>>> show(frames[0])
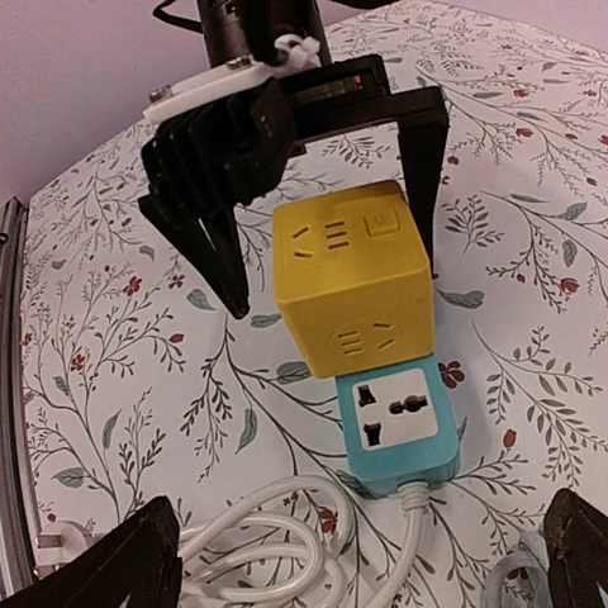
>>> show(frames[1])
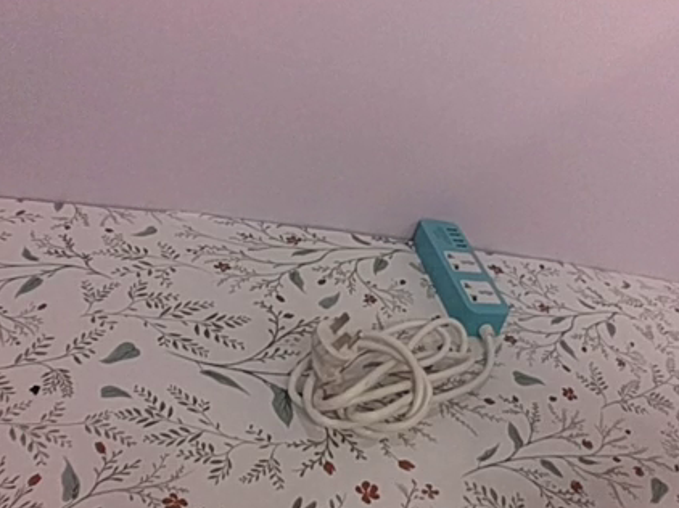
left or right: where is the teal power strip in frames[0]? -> right
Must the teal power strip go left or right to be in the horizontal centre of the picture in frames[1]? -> left
